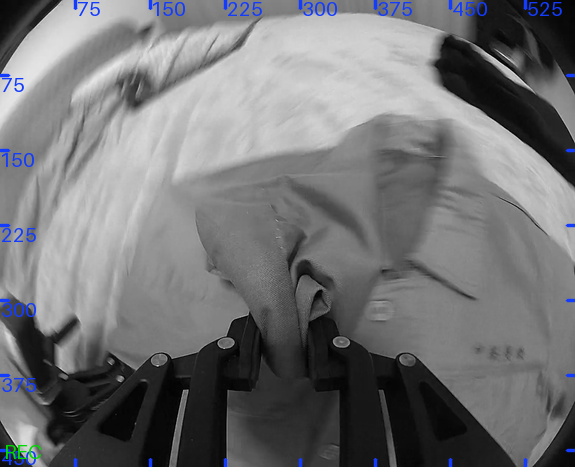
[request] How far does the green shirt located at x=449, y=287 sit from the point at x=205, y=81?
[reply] It comes to 51.3 centimetres.
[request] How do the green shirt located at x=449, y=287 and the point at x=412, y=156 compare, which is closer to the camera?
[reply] The green shirt located at x=449, y=287 sits closer.
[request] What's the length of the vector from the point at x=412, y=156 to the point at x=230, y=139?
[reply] Best guess: 20.0 centimetres.
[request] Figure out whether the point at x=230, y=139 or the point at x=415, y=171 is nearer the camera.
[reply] I'd say the point at x=415, y=171.
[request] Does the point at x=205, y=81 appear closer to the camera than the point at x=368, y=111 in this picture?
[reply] no
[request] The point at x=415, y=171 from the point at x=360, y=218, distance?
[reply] approx 8.4 centimetres
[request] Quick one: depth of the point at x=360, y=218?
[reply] The point at x=360, y=218 sits about 12.3 centimetres away.
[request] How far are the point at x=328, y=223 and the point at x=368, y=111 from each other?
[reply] About 18.4 centimetres.
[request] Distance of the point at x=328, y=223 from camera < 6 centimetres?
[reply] no
